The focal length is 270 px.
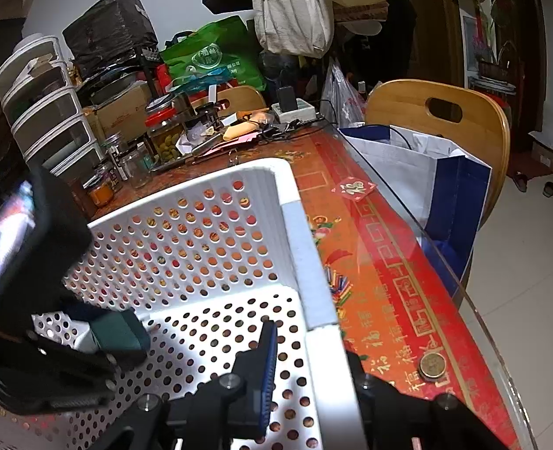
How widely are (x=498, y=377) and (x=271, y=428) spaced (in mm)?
177

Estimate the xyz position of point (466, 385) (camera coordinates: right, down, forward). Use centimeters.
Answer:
(13.7, 11.2, 13.2)

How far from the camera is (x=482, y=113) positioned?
356mm

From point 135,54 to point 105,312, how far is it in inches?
44.22

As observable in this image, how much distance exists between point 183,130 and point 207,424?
70.7cm

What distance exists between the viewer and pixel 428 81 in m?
0.483

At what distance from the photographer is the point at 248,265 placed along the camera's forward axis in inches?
9.20

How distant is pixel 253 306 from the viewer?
22.8 cm

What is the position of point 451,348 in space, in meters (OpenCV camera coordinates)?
(0.135, 0.091, 0.159)

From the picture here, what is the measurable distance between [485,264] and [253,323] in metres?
1.293

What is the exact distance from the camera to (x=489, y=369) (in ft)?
0.436

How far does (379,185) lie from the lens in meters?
0.358

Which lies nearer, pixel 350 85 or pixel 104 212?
pixel 104 212

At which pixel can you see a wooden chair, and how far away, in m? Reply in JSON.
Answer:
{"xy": [443, 111], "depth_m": 1.130}

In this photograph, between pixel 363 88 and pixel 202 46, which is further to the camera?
pixel 202 46

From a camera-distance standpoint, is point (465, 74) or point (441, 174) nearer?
point (441, 174)

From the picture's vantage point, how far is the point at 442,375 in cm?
14.5

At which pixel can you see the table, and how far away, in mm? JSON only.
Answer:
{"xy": [390, 265], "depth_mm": 242}

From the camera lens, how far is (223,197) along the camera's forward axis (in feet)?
0.675
